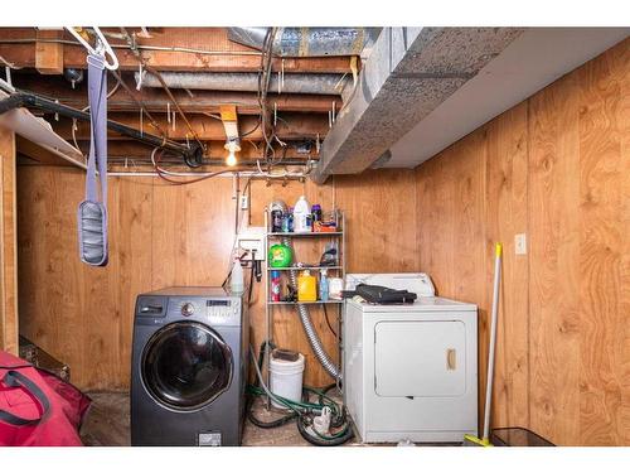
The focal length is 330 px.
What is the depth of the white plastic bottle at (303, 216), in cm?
275.4
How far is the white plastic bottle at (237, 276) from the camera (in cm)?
270.7
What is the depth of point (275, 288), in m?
2.695
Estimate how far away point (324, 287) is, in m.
2.695
